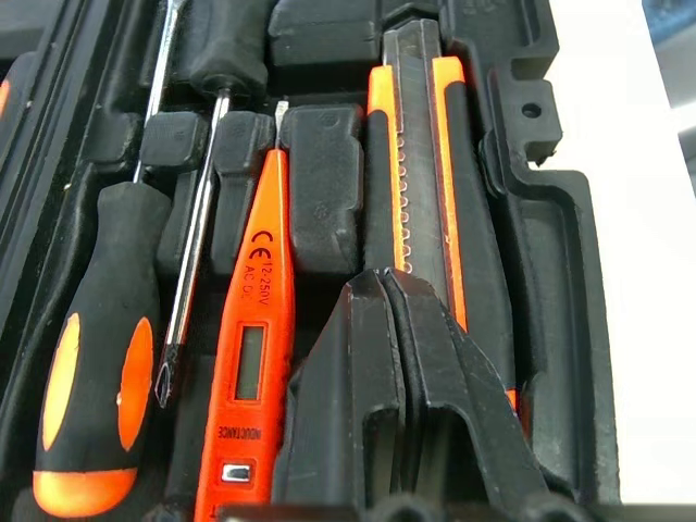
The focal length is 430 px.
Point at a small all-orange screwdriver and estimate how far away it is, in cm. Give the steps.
Position in the image: (255, 359)
Endpoints: (221, 327), (292, 337)
Apparent size = √((292 - 221)² + (337 - 327)²) = 72 px
Physical size ≈ 1.7 cm
Distance = focal length · physical size / apparent size = 430 · 1.7 / 72 = 10.2 cm
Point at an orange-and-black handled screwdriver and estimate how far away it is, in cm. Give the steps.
Position in the image: (94, 381)
Endpoints: (60, 334), (153, 346)
Apparent size = √((153 - 60)² + (346 - 334)²) = 94 px
Physical size ≈ 2.2 cm
Distance = focal length · physical size / apparent size = 430 · 2.2 / 94 = 10.1 cm
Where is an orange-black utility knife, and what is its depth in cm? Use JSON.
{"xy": [419, 162], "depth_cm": 11.6}
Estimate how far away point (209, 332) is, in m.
0.113
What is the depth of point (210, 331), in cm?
11.3
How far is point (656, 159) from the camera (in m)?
0.128
